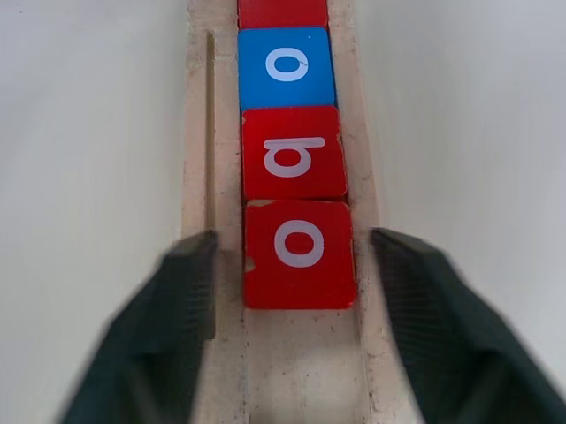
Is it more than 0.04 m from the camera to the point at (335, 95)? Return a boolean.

True

